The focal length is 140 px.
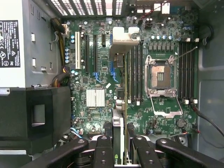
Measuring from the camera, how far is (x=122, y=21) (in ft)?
1.076

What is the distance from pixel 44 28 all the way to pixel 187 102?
33.9cm

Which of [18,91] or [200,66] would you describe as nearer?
[18,91]

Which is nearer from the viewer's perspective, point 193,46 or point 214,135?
point 214,135

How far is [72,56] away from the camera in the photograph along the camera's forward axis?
33.1 centimetres

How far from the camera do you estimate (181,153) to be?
0.087 meters

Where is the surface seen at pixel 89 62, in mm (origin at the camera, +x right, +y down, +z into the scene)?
(-54, -55, 332)

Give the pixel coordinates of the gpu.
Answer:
(118, 134)

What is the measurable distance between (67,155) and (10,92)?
0.156 m

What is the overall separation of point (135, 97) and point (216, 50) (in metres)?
0.194

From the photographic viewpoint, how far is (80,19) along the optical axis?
0.328 m

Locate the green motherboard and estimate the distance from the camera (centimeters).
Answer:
(140, 113), 33.8 centimeters

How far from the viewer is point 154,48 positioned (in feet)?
1.070

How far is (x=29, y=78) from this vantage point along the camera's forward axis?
20.1 cm

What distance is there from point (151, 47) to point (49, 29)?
0.737ft

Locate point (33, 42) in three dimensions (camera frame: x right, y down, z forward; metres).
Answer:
(-0.123, -0.068, 0.214)

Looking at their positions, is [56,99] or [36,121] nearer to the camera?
[36,121]

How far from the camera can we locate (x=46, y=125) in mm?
217

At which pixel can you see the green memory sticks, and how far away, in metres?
(134, 73), 0.332 metres

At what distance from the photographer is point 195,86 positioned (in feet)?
1.093
